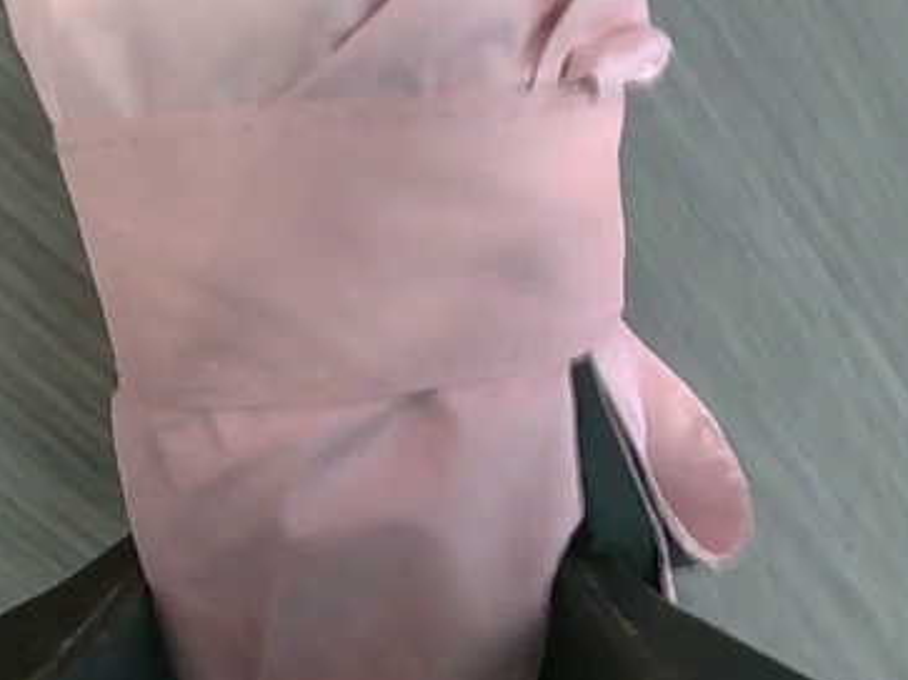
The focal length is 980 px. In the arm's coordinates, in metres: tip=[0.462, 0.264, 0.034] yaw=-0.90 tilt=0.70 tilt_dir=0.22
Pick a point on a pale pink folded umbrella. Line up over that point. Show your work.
Pale pink folded umbrella: at (328, 318)
Where the gripper would land: (363, 534)
Error right in the picture ≈ -0.017 m
Error up in the picture ≈ 0.039 m
Picture right, in the arm's axes = (cos(yaw), sin(yaw)) = (cos(-0.90), sin(-0.90)) = (0.622, -0.783)
Picture up, in the arm's axes = (-sin(yaw), cos(yaw)) = (0.783, 0.622)
Move = error right × picture right + error up × picture up = -0.017 × (0.622, -0.783) + 0.039 × (0.783, 0.622) = (0.020, 0.038) m
Target = tip + move = (0.462, 0.264) + (0.020, 0.038) = (0.482, 0.302) m
Length of the move = √(0.020² + 0.038²) = 0.043 m
Lined up already (within 0.02 m)? 0.043 ≥ 0.02, so no
